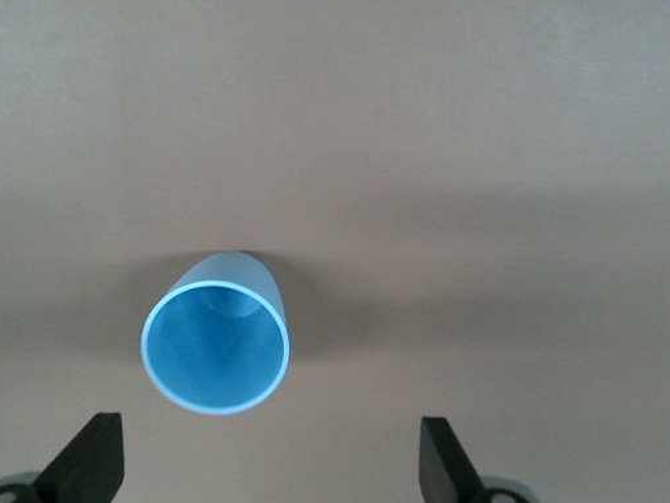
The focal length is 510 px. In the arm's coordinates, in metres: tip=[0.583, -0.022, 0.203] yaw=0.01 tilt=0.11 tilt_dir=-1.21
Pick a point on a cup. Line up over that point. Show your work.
Cup: pixel (215, 338)
Going straight down, the gripper lands at: (279, 308)
Error right in the image ≈ -0.045 m
Error up in the image ≈ -0.045 m
Image right, in the arm's axes = (cos(yaw), sin(yaw)) = (cos(0.01), sin(0.01)) = (1.000, 0.010)
Image up, in the arm's axes = (-sin(yaw), cos(yaw)) = (-0.010, 1.000)
Move = error right · image right + error up · image up = -0.045 · (1.000, 0.010) + (-0.045) · (-0.010, 1.000) = (-0.045, -0.045) m
Target = tip + move = (0.583, -0.022) + (-0.045, -0.045) = (0.538, -0.067) m
Length of the move = √((-0.045)² + (-0.045)²) = 0.064 m
Lined up before the move (within 0.02 m)? 0.064 ≥ 0.02, so no
